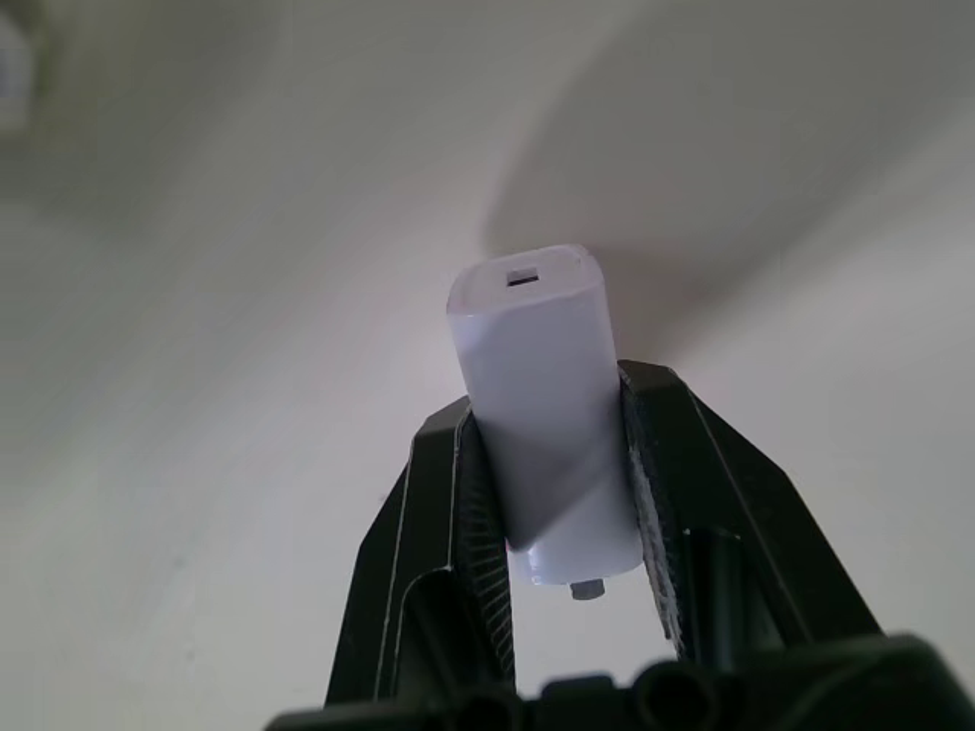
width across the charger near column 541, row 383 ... 2cm
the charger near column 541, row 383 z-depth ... 8cm
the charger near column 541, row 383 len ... 5cm
